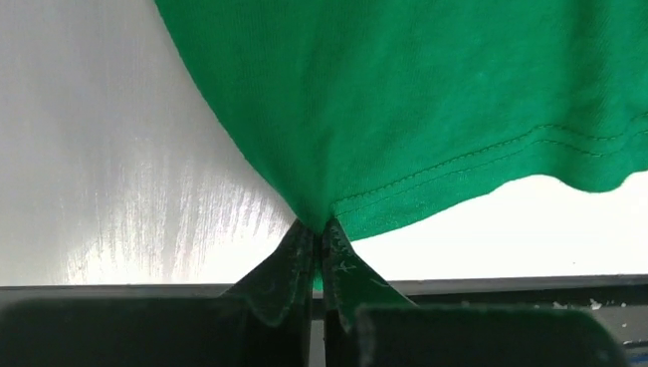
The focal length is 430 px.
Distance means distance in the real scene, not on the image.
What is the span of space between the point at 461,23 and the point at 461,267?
10.8 centimetres

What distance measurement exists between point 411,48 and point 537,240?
0.373ft

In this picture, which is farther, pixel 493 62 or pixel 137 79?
pixel 493 62

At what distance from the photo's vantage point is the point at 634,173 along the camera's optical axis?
6.86 inches

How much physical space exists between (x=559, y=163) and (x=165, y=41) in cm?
14.5

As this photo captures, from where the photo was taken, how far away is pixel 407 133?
0.463 feet

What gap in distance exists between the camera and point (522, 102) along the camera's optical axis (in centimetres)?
14.7

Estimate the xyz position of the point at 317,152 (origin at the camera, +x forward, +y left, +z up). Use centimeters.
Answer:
(13.7, 0.2, 1.0)

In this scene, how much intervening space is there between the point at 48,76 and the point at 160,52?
1.10 inches

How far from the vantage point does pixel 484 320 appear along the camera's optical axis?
0.033 m

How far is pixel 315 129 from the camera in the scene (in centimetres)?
13.2

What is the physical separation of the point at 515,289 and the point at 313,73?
0.156 meters

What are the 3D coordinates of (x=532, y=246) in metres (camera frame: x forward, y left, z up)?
(0.191, -0.093, -0.028)

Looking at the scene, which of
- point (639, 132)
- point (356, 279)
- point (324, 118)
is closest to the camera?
point (356, 279)

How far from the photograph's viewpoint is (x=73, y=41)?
0.326ft

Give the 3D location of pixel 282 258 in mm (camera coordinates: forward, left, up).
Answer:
(103, 10, -18)

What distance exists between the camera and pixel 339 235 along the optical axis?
0.399 ft

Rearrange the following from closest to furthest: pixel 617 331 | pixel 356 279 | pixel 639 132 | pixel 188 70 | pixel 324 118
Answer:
pixel 356 279
pixel 188 70
pixel 324 118
pixel 639 132
pixel 617 331

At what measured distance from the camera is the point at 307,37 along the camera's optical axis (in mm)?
116

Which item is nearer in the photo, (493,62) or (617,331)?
(493,62)

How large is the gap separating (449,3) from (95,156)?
10.9 centimetres

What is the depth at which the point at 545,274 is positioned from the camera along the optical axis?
0.208 m

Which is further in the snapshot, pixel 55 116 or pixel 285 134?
pixel 285 134
